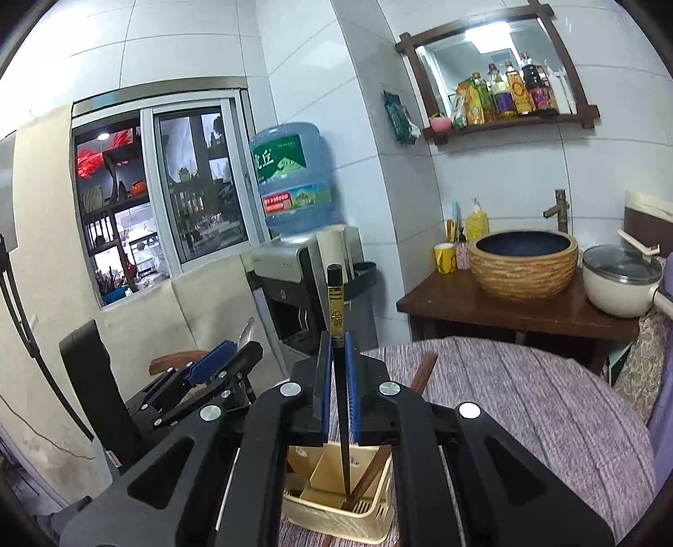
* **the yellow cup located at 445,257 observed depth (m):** 0.956
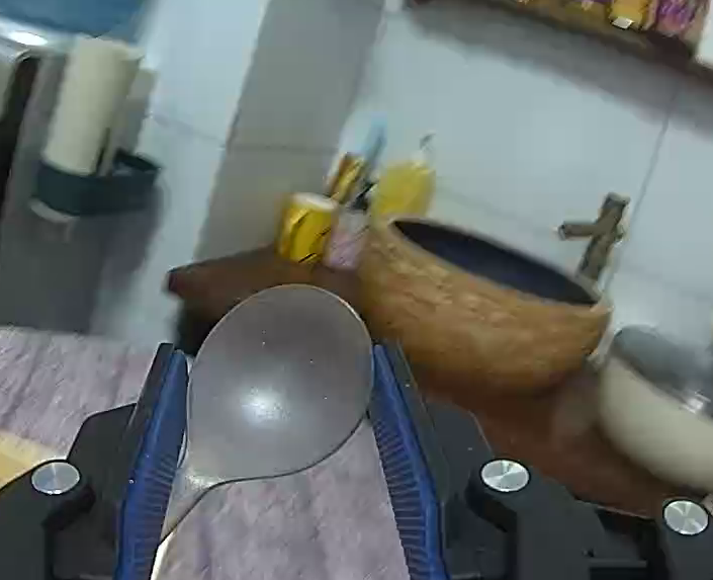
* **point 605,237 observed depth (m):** 0.987
